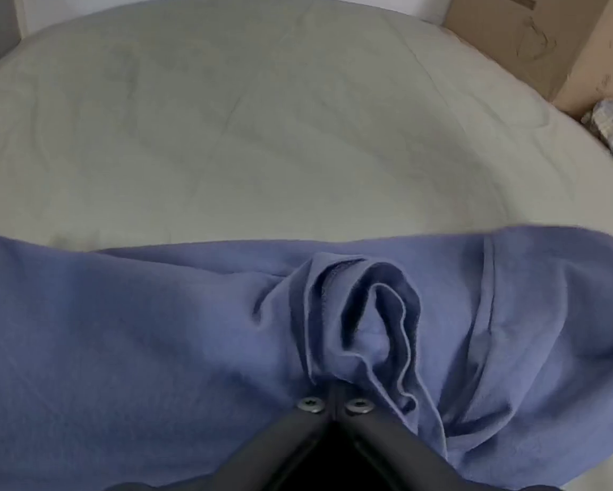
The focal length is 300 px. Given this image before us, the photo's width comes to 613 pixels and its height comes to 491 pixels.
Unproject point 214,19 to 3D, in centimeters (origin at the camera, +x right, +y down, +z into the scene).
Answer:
(-17.7, -40.7, 43.6)

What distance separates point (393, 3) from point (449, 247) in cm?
107.0

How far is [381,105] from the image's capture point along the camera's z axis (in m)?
0.27

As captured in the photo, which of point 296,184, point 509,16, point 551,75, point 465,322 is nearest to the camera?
point 465,322

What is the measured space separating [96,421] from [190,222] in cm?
11.0

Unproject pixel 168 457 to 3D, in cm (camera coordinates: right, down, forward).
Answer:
(-5.6, 8.1, 9.1)

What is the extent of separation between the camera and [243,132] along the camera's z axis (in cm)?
21.4

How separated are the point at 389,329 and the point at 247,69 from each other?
29.7 centimetres

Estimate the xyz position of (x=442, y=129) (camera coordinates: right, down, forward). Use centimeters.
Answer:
(13.3, -11.7, 26.5)

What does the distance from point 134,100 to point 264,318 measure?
0.815 feet

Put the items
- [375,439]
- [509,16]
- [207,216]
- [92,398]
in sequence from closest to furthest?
[375,439] < [92,398] < [207,216] < [509,16]

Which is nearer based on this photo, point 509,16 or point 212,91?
point 212,91

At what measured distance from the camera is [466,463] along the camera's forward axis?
10.0 cm

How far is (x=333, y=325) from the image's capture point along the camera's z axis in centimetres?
11.2

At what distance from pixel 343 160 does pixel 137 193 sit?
140mm

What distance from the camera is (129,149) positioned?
0.19 meters

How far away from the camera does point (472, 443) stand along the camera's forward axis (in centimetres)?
10.0

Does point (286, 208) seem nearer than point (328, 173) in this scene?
Yes

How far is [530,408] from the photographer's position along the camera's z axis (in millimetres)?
110

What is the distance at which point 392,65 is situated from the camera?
0.36 m

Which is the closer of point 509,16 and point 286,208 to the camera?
point 286,208

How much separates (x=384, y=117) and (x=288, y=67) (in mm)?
132

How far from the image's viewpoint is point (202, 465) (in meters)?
0.09
